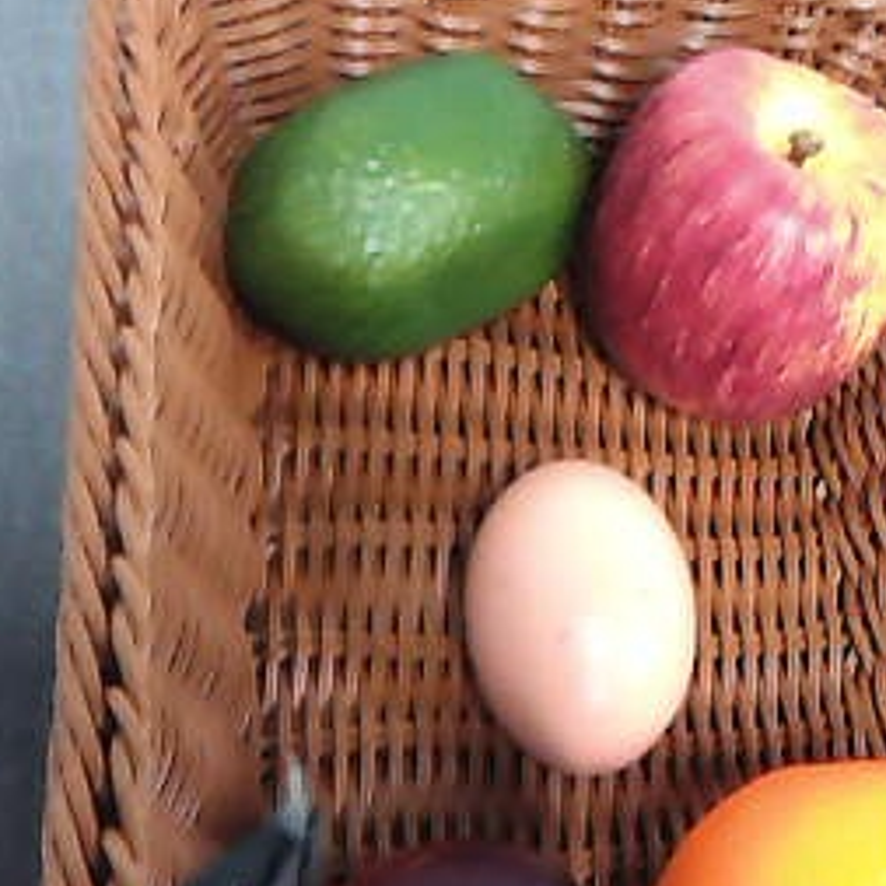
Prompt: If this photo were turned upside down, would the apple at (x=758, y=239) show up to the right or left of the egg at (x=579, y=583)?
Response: left

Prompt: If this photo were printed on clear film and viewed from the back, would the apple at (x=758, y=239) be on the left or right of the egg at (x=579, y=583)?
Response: left

